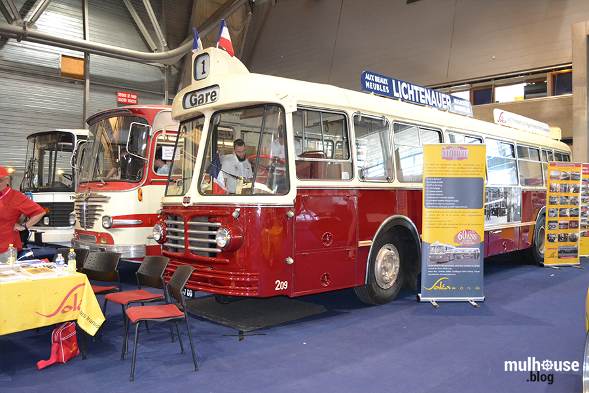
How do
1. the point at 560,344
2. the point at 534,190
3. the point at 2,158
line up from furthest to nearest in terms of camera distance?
the point at 2,158
the point at 534,190
the point at 560,344

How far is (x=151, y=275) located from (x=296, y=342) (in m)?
1.73

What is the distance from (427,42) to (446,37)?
0.68 m

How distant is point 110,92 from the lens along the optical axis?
55.5 feet

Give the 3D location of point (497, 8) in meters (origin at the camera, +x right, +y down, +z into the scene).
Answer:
(6.29, -5.81, 14.23)

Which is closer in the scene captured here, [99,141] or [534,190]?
[99,141]

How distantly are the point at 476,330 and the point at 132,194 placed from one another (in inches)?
211

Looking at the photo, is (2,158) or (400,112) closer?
(400,112)

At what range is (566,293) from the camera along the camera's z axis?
7266mm

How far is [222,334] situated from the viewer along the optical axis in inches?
206

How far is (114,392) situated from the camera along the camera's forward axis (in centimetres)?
369

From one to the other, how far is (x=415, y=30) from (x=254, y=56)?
902 centimetres

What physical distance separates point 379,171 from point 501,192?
3325mm

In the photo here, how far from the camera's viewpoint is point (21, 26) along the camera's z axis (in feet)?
44.4

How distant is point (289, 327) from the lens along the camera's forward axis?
5.50 m

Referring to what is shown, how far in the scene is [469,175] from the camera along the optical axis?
20.9 feet

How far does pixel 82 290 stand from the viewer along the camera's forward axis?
4059 millimetres

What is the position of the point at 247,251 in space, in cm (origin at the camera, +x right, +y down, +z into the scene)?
(-50, 59, 492)

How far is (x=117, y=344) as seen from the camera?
16.1ft

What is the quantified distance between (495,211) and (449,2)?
1012cm

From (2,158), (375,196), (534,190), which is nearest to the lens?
(375,196)

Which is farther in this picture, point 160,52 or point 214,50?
point 160,52

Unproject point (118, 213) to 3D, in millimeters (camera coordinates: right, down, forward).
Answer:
(-2799, 275, 7293)
